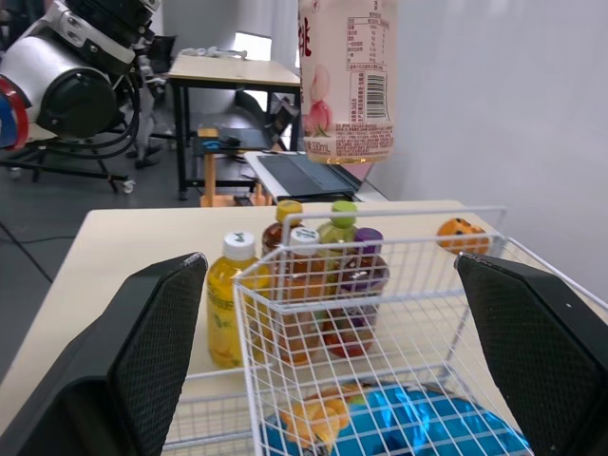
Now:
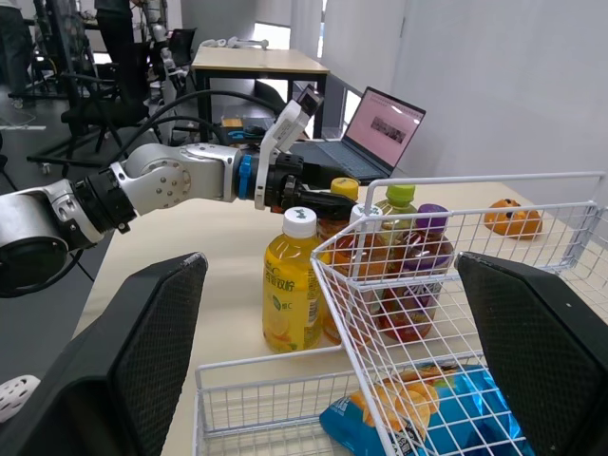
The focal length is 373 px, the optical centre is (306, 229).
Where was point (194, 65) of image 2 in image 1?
[171, 74]
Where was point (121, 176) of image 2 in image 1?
moved
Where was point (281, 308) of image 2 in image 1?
[222, 326]
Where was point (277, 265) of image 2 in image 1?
[217, 286]
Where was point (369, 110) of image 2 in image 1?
hidden
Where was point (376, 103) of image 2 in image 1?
hidden
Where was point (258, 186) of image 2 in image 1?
moved
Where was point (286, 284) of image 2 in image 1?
[225, 303]
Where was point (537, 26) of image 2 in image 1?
[492, 53]
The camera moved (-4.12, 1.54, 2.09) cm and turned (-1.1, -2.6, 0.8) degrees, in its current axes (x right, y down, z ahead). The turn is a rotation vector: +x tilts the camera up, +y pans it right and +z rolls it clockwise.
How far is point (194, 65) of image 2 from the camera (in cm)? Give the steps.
Match in image 1: (171, 74)
Lens distortion: small
Without the rotation = (171, 74) rotated by (1.1, 2.6, -0.8) degrees = (187, 70)
Parallax in x = 187 − 194 = -7 px, too small to triangulate
Depth ≈ 167.3 cm
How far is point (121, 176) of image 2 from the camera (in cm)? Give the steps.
Match in image 1: it moved, so can't triangulate
Depth ≈ 35.2 cm
